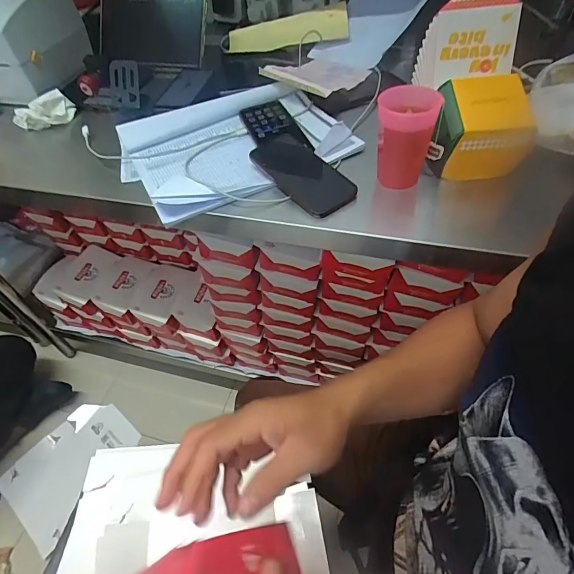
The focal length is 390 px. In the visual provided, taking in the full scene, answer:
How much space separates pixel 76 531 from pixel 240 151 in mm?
605

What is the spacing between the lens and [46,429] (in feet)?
3.959

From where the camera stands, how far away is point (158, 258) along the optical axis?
111.8 centimetres

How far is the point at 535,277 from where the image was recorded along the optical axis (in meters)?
0.280

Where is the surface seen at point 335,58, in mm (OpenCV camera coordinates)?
(102, -486, 821)

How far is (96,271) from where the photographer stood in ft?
3.545

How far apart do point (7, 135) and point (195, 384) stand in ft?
2.753

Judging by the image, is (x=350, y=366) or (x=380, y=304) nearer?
(x=380, y=304)

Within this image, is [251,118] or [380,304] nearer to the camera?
[251,118]

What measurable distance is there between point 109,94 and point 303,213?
0.510 m

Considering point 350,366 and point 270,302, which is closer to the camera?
point 270,302

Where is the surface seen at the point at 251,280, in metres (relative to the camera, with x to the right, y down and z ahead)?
(-0.071, -0.013, 0.761)

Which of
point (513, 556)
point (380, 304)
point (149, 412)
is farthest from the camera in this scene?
point (149, 412)

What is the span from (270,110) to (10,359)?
3.635 ft

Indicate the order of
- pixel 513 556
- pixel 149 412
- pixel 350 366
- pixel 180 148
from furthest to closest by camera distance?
pixel 149 412 → pixel 350 366 → pixel 180 148 → pixel 513 556

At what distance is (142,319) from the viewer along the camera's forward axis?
3.359 feet

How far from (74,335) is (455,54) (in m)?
1.239

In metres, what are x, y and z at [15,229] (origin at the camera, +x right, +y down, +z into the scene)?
(-1.003, -0.212, 1.427)

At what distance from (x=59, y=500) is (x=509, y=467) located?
121.9 cm

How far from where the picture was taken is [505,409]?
0.250m

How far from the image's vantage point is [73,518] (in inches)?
21.96

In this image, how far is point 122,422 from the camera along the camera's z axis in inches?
47.53

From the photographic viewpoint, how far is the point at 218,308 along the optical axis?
34.58 inches
